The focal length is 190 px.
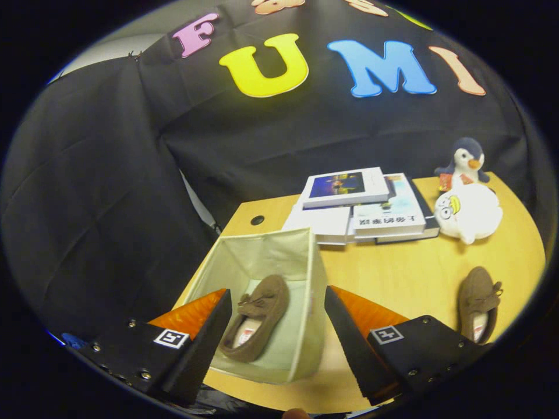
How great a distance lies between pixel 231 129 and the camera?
28.57 inches

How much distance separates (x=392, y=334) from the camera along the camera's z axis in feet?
0.193

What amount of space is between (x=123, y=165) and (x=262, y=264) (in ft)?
2.612

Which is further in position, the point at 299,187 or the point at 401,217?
the point at 299,187

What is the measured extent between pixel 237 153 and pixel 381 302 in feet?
2.615

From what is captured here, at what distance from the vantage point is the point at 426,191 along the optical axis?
1.612ft

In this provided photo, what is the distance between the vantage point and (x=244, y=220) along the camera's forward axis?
28.96 inches

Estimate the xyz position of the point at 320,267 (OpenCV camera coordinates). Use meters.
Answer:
(0.068, 0.109, 0.296)

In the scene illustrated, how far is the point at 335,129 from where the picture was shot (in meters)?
0.629

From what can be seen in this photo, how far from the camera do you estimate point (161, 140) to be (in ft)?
2.623

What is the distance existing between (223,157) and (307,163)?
37.5 centimetres

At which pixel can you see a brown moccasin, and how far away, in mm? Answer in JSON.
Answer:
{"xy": [256, 317], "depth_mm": 325}

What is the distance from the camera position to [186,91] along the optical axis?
635mm

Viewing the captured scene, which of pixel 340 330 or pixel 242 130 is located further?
pixel 242 130

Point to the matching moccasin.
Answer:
(477, 302)

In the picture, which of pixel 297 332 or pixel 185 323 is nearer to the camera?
pixel 185 323

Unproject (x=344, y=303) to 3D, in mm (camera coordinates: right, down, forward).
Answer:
(44, 72, 109)

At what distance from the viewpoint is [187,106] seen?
2.244 feet

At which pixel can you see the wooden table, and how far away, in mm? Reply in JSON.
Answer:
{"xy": [401, 274], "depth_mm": 314}

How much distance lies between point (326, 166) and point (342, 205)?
0.318m

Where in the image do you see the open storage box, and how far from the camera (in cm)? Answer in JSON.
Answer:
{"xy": [307, 326], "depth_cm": 17.2}
